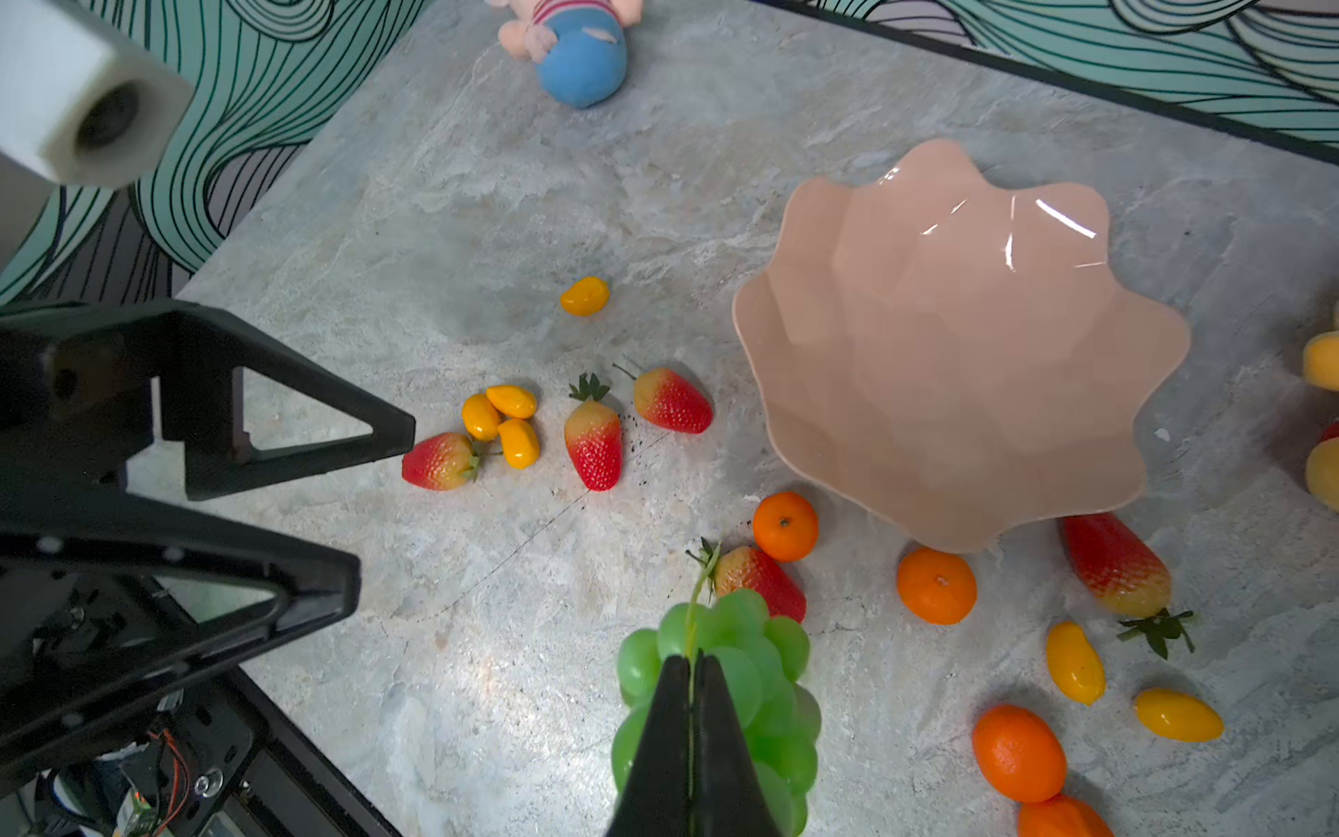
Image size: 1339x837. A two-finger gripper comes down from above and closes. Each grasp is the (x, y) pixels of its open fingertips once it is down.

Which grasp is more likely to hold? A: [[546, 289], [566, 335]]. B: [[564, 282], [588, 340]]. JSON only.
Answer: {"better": "B", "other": "slips"}

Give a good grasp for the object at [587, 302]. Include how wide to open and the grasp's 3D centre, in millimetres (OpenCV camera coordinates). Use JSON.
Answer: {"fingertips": [[545, 325], [632, 280]], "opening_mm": 80, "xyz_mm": [-83, -85, 392]}

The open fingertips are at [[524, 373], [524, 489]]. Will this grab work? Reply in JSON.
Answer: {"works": true}

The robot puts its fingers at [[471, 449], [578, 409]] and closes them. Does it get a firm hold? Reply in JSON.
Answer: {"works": false, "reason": "blocked"}

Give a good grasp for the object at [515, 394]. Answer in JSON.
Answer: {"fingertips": [[519, 482], [522, 381]]}

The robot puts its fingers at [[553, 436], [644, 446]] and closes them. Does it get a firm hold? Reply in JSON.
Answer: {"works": true}

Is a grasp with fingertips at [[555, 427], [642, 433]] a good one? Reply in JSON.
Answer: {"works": true}

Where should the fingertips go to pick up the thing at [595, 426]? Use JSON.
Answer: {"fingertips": [[559, 437], [635, 432]]}

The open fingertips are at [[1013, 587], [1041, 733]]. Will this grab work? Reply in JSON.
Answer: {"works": false, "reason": "misses"}

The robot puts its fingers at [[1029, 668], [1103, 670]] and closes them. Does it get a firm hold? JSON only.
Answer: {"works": true}

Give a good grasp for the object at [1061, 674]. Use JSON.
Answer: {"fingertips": [[1053, 588], [1080, 736]]}

